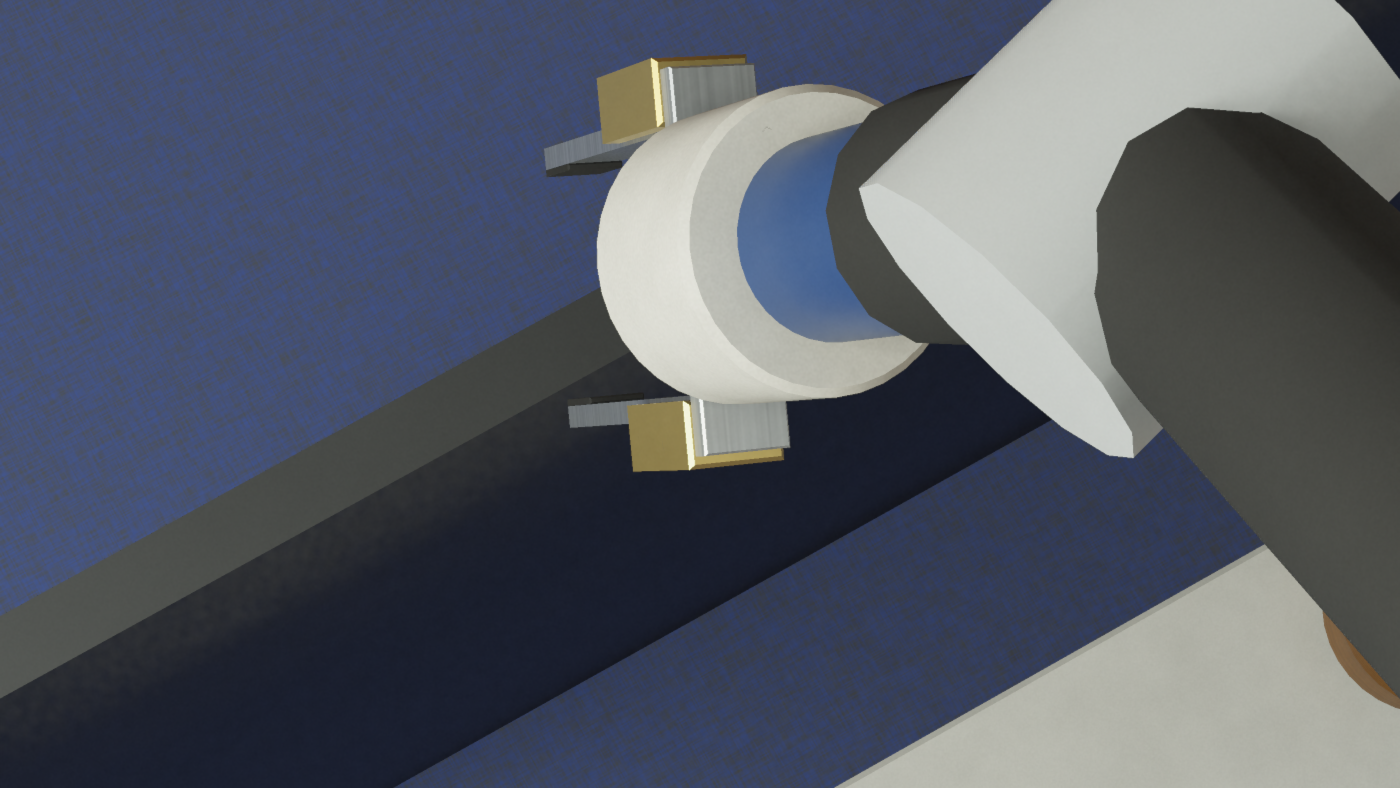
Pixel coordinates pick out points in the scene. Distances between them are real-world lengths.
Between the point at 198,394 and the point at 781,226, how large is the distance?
1288 millimetres

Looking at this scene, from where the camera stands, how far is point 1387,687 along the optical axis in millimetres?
1023

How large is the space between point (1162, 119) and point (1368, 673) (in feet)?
1.985

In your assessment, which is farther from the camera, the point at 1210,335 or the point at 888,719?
the point at 888,719

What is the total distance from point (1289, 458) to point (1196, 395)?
0.025m

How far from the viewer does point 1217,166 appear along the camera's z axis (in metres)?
0.446

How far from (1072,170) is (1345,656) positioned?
0.619 metres

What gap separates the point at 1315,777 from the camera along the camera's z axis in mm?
1050

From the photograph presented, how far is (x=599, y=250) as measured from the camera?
629 mm

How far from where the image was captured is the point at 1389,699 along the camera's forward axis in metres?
1.037

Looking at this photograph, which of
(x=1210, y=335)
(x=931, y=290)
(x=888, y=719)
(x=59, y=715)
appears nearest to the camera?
(x=1210, y=335)

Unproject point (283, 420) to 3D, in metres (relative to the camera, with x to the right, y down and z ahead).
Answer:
(-0.259, 0.016, 1.813)

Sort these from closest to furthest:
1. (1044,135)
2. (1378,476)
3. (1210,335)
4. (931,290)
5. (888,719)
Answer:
(1378,476)
(1210,335)
(1044,135)
(931,290)
(888,719)

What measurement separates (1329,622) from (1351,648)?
21mm

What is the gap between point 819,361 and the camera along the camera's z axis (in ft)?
1.966

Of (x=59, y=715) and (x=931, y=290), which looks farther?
(x=59, y=715)

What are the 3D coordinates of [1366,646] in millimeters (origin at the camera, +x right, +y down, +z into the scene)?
(91, 34, 397)

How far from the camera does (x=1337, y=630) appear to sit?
1.036m

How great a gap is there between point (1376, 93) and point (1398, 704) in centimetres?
61.2

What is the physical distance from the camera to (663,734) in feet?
5.843

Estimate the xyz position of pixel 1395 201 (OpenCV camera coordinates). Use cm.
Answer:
(39.3, -10.9, 165.1)

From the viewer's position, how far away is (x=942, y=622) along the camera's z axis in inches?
70.49

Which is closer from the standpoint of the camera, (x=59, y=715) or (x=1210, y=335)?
(x=1210, y=335)
